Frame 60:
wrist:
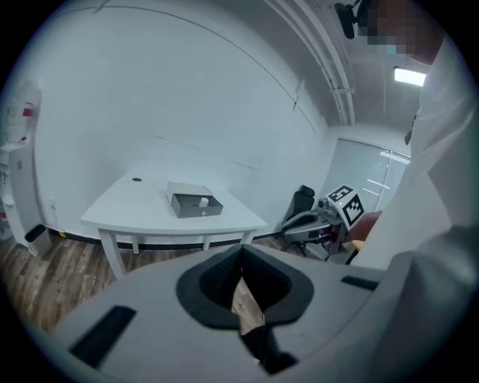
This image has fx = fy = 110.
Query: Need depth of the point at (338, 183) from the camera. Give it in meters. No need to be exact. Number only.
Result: 1.86
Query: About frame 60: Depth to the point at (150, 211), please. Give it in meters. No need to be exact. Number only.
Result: 0.39
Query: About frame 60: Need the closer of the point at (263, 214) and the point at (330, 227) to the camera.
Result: point at (330, 227)
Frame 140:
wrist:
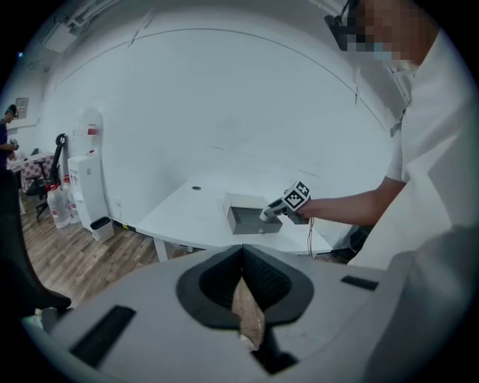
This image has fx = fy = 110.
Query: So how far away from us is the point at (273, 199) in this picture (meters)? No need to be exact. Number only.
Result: 0.91
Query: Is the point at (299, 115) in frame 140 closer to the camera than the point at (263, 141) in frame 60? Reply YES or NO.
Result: YES.
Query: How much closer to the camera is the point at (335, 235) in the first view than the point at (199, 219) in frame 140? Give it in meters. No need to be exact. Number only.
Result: 0.27
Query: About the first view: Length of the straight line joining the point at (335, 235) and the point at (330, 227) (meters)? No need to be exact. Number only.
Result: 0.02
